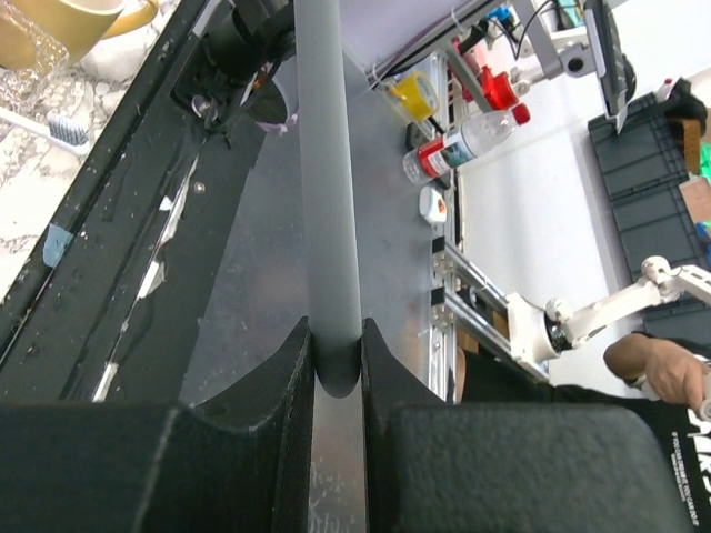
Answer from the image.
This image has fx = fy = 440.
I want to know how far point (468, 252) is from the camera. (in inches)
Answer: 103.7 inches
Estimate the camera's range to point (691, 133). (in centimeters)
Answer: 203.5 centimeters
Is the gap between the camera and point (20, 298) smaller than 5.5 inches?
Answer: no
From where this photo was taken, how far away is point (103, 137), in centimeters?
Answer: 38.4 centimeters
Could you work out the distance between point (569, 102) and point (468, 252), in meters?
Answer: 1.103 meters
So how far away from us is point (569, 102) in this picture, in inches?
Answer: 103.3 inches
